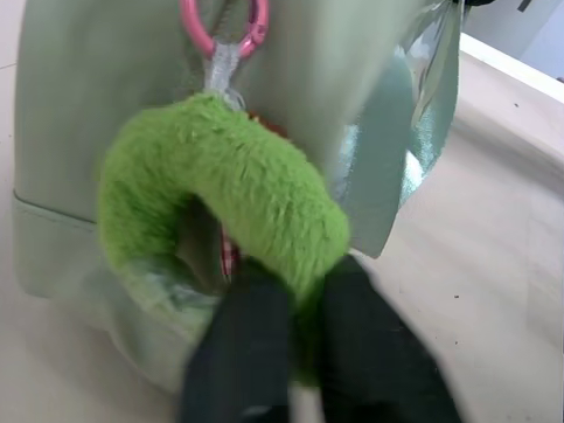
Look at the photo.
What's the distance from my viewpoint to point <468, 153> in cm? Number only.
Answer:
41.7
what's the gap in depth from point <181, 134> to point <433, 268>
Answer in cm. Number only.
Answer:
20.9
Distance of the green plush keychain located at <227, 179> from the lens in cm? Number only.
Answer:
7.6
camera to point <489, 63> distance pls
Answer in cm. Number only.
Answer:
63.6
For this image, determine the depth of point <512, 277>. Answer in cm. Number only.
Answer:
31.0
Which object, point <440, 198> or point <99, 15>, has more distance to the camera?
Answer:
point <440, 198>
